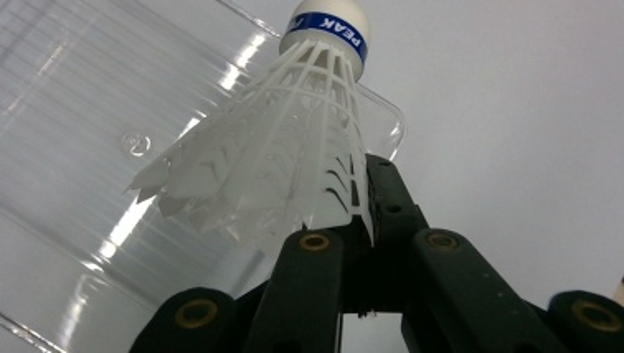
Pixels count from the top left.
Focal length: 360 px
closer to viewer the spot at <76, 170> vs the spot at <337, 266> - the spot at <337, 266>
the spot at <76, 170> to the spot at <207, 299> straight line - 203mm
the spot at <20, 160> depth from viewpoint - 220mm
